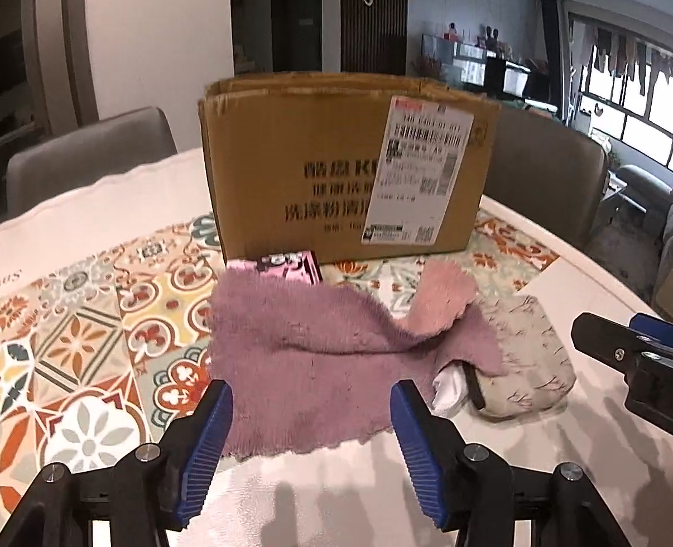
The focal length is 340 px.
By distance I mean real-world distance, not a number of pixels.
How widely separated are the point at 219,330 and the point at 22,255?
368 mm

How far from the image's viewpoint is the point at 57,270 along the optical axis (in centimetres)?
29.0

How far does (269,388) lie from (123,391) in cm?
10.2

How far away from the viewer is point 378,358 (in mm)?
211

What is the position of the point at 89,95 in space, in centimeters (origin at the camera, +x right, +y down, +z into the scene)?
(-92.2, -71.6, 93.4)

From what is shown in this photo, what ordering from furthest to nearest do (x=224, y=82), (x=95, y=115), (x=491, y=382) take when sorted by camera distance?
(x=95, y=115) → (x=224, y=82) → (x=491, y=382)

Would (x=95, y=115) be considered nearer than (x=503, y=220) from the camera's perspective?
No

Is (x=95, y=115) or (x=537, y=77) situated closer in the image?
(x=95, y=115)

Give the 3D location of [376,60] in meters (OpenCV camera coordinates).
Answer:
(0.353, -1.723, 2.382)

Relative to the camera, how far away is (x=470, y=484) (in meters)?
0.07

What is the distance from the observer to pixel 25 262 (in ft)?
0.99

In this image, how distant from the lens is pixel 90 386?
0.602ft

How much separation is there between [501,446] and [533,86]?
4718mm

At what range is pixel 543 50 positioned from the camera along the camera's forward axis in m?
3.20

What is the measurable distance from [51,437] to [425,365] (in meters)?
0.25

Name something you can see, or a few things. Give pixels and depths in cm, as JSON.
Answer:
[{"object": "cardboard box", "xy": [316, 166], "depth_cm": 23.9}, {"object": "tiled mat", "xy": [37, 345], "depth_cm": 20.5}, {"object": "purple towel", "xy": [316, 367], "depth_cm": 20.6}, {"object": "lighter pink cloth", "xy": [438, 294], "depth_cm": 21.3}, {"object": "small pink packet", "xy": [291, 265], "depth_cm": 25.3}]

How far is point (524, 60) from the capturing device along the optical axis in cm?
325.0

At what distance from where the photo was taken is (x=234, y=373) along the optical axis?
197mm
